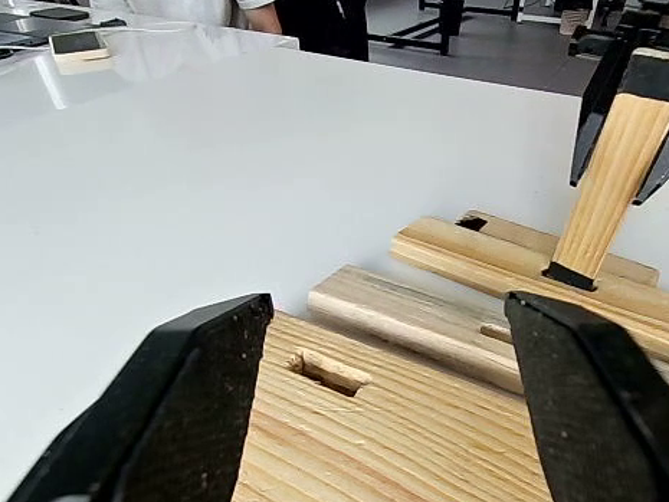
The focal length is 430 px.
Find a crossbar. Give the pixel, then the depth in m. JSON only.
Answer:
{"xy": [613, 176], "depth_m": 0.212}

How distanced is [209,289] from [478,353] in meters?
0.18

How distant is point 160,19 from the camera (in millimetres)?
1026

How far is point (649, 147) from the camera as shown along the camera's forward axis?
0.649ft

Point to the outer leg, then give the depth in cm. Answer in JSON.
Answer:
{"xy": [652, 318], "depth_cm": 22.2}

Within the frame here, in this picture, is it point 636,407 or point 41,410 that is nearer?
point 636,407

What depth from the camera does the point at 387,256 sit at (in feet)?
1.04

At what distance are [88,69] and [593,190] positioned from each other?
76.5 cm

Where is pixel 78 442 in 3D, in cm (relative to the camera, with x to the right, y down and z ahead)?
(-3.1, 2.4, 5.6)

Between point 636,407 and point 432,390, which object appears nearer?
point 636,407

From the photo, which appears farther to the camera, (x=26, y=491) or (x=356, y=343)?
(x=356, y=343)

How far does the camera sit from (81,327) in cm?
27.0

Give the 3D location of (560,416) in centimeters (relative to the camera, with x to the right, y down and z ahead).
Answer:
(3.8, 2.8, 6.9)

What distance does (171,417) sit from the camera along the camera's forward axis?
2.37 inches

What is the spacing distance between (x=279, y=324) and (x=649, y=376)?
0.18 m

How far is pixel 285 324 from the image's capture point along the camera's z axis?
0.22 metres

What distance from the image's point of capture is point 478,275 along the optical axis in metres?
0.27

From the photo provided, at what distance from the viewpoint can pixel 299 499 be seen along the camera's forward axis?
0.15m
